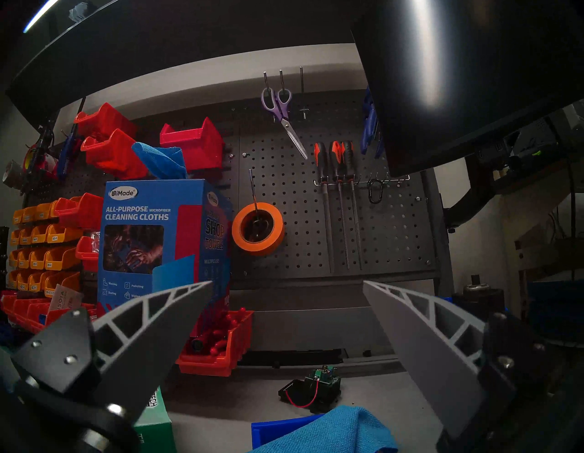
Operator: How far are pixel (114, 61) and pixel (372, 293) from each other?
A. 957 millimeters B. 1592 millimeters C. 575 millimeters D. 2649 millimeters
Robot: A.
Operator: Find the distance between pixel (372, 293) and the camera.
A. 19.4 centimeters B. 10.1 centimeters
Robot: B.
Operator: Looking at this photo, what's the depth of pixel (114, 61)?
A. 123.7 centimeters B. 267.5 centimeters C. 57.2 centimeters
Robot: C.
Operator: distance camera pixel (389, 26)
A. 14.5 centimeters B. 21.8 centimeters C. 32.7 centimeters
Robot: C.
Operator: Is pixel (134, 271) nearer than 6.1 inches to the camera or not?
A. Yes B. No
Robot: B.
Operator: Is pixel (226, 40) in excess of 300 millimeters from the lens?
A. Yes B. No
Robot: A.
